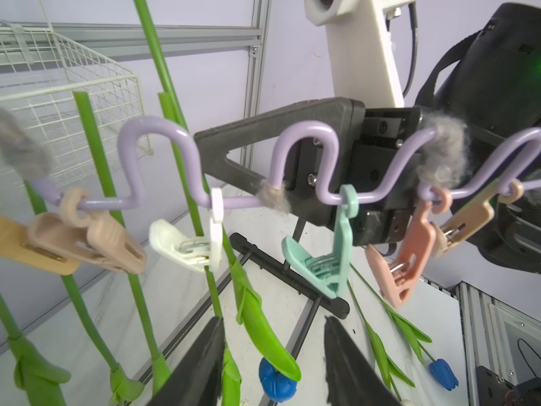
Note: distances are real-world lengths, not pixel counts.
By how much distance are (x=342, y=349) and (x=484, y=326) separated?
0.715 metres

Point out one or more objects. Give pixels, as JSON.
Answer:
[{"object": "white clip", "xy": [185, 248]}]

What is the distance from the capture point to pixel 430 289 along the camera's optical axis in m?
0.589

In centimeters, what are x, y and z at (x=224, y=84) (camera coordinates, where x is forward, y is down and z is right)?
(57.0, -27.7, -11.3)

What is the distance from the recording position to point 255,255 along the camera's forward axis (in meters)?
0.552

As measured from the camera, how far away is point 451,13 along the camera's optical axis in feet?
1.278

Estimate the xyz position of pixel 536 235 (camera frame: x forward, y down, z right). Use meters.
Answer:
(0.142, 0.020, 0.172)

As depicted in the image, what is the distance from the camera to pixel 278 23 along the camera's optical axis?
0.549 meters

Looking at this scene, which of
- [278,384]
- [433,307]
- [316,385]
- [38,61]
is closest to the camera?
[278,384]

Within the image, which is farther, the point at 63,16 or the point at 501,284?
the point at 501,284

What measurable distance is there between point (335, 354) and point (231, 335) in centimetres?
41.3

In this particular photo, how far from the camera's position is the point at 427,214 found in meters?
0.108

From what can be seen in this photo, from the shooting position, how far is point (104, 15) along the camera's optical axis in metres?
0.312

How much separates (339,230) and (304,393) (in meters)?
0.414

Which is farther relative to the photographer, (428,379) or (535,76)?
(428,379)

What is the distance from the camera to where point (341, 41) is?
0.131 meters

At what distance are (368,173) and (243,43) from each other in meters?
0.549

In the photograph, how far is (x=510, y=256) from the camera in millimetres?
154
